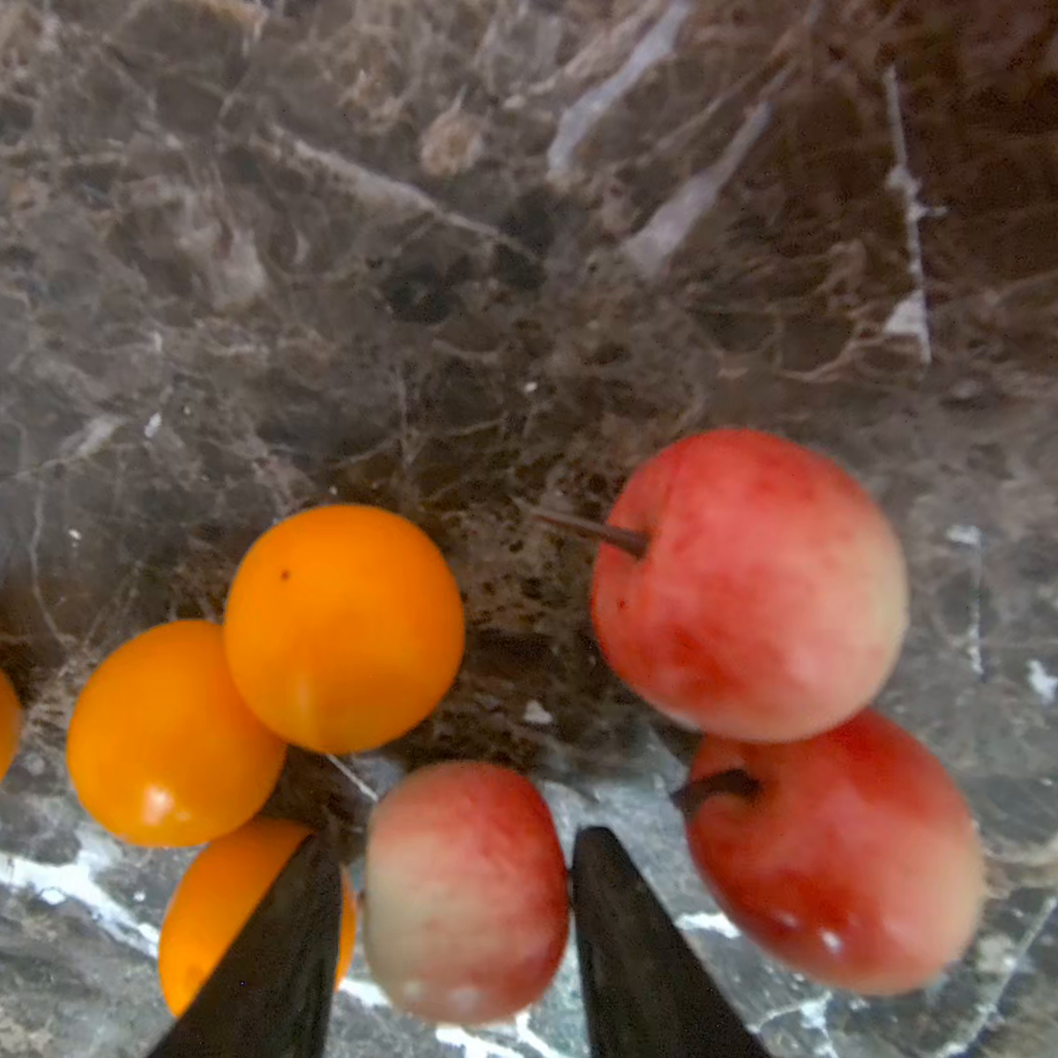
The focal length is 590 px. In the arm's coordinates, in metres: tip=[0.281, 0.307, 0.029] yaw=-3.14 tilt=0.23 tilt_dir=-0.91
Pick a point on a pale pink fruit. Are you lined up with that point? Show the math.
Pale pink fruit: pixel (466, 892)
Where the gripper would land: (460, 865)
Error right in the image ≈ 0.003 m
Error up in the image ≈ 0.009 m, after correcting for the viewing angle (in raw pixels, the point is below the landing spot)
Image right, in the arm's axes = (cos(yaw), sin(yaw)) = (cos(-3.14), sin(-3.14)) = (-1.000, -0.002)
Image up, in the arm's axes = (-sin(yaw), cos(yaw)) = (0.002, -1.000)
Move = error right * image right + error up * image up = 0.003 * (-1.000, -0.002) + 0.009 * (0.002, -1.000) = (-0.003, -0.009) m
New position = tip + move = (0.281, 0.307) + (-0.003, -0.009) = (0.278, 0.298) m
Length of the move = sqrt((-0.003)^2 + (-0.009)^2) = 0.009 m
Lined up (within 0.02 m)? 0.009 < 0.02, so yes
